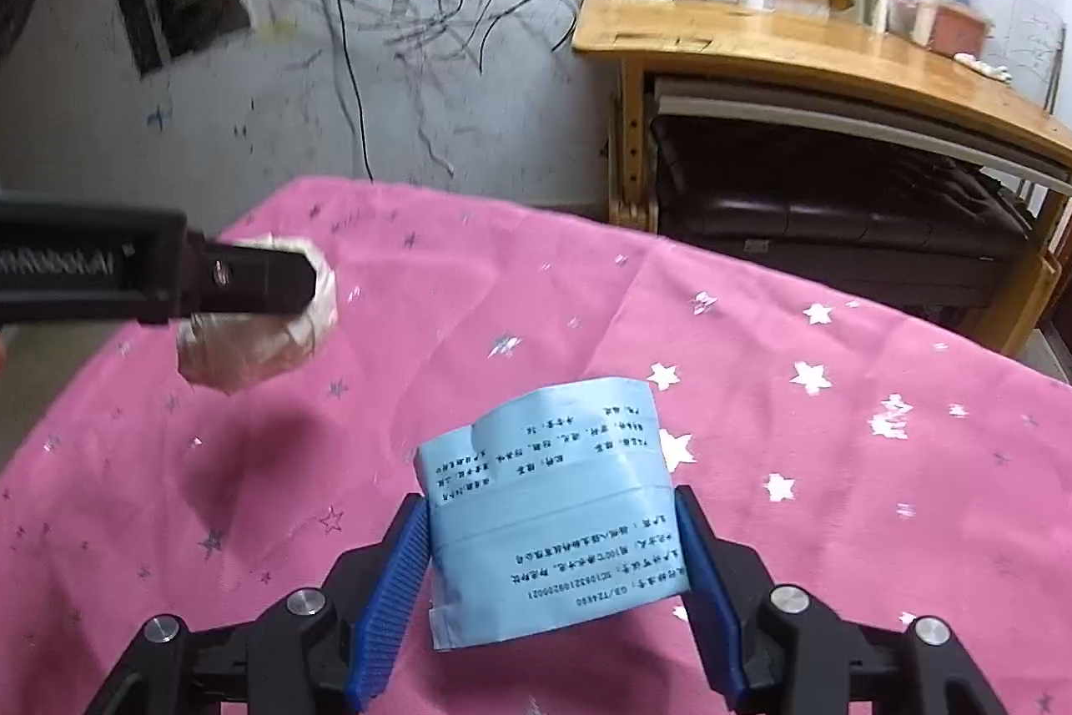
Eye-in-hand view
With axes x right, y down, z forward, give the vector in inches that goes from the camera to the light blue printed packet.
(0.1, 0.7, 4.0)
